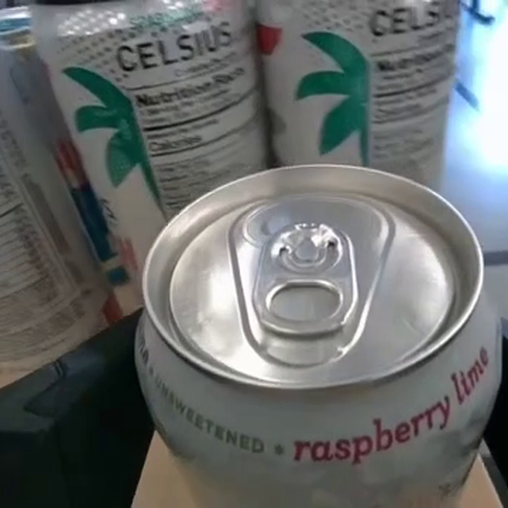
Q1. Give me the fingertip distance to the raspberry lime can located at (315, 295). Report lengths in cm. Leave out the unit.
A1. 3.8

